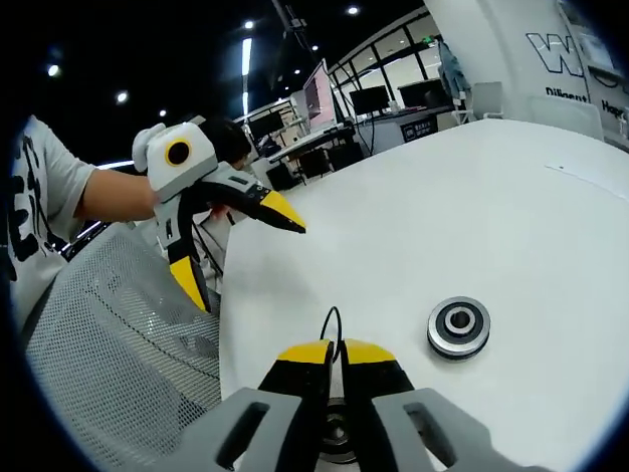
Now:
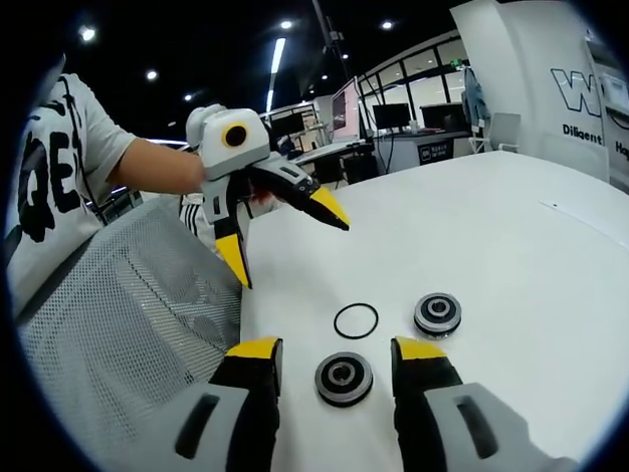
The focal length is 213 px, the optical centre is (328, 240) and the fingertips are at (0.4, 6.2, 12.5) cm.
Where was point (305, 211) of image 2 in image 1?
[260, 218]
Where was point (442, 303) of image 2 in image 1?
[464, 314]
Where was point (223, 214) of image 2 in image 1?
[175, 237]
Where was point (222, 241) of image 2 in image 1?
[176, 265]
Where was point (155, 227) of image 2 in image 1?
[120, 254]
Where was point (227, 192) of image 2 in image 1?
[178, 212]
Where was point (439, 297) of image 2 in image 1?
[459, 304]
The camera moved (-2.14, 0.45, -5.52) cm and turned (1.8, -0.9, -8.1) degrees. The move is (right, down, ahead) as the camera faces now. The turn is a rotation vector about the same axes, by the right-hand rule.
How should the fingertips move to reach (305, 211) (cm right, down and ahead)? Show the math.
In image 1: (260, 218)
Lens distortion: small
Corrected for the turn = (260, 218) rotated by (-1.8, 0.9, 8.1) degrees = (267, 216)
Disparity in x = 267 - 305 = -38 px
Pixels from centre = 267 - 328 = -61 px
Depth = (focal length * move right - pixels from centre * move ahead) / disparity = (213 * (-2.14) - (-61) * (-5.52)) / (-38) = (-455.82 - 336.72) / (-38) = -792.54 / (-38) = 20.9 cm
Right of the camera = (x - centre x) * depth / focal length = (305 - 328) * 20.9 / 213 = -2.3 cm
Down from the camera = (y - centre y) * depth / focal length = (211 - 240) * 20.9 / 213 = -2.8 cm
Offset = (right, down, depth) - fingertips = (-2.3, -2.8, 20.9) - (0.4, 6.2, 12.5) = (-2.7, -9.0, 8.4) cm
Between the fingers? no
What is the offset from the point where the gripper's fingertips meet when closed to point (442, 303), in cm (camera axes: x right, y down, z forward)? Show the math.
In image 1: (464, 314)
Lens distortion: too large to triangulate
Estimated depth ≈ 15.7 cm
Right of the camera ≈ 9.6 cm
Down from the camera ≈ 5.4 cm
Offset = (right, down, depth) - fingertips = (9.6, 5.4, 15.7) - (0.4, 6.2, 12.5) = (9.2, -0.8, 3.2) cm
Between the fingers? no
